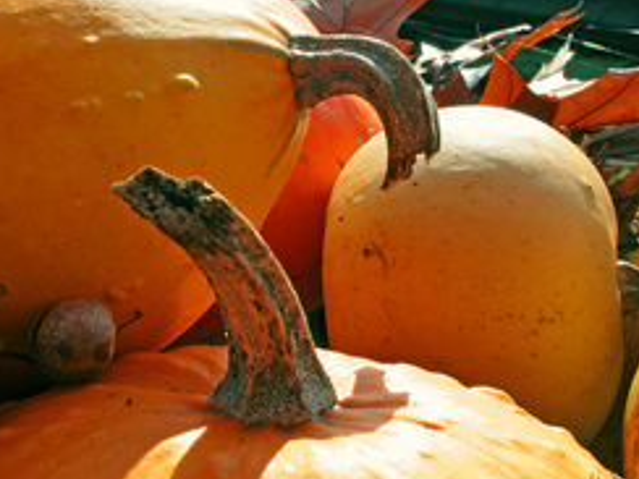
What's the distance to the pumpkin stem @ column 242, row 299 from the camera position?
41 centimetres
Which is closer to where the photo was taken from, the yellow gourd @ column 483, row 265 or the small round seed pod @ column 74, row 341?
The small round seed pod
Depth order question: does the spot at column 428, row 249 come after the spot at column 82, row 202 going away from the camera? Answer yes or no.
Yes
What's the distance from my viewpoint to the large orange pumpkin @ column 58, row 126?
42 centimetres
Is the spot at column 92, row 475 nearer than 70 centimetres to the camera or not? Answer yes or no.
Yes
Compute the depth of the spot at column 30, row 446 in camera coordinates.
42 centimetres
